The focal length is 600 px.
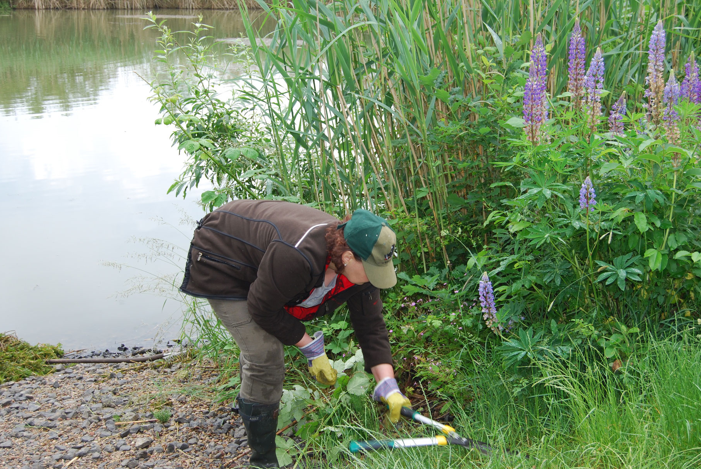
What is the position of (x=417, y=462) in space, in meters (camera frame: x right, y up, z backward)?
(0.25, -0.84, -2.21)

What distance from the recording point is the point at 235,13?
59.4 ft

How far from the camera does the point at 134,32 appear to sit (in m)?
14.9

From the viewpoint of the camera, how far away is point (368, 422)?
2775mm

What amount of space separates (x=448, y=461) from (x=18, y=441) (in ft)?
7.03

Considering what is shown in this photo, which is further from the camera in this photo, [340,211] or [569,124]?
[340,211]

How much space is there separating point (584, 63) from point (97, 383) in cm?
326

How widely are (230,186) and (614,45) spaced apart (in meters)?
2.47

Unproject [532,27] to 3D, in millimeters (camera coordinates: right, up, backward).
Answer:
(884, 1010, -2891)

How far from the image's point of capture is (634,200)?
2268 millimetres

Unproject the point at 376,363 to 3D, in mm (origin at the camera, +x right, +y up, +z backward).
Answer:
(115, -567, -2623)

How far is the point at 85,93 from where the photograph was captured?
10010 mm

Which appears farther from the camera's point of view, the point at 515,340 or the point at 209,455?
the point at 209,455

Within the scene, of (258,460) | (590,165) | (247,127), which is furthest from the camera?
(247,127)

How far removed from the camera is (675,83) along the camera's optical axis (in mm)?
2400

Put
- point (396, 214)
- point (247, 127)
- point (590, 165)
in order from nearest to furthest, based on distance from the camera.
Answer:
point (590, 165) → point (396, 214) → point (247, 127)

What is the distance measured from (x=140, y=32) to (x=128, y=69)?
14.3 feet

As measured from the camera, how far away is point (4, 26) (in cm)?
1556

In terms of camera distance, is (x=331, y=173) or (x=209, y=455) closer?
(x=209, y=455)

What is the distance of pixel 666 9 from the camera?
11.5 feet

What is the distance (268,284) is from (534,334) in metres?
1.14

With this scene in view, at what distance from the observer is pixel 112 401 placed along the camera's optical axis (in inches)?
133

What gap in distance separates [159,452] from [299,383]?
0.75 m
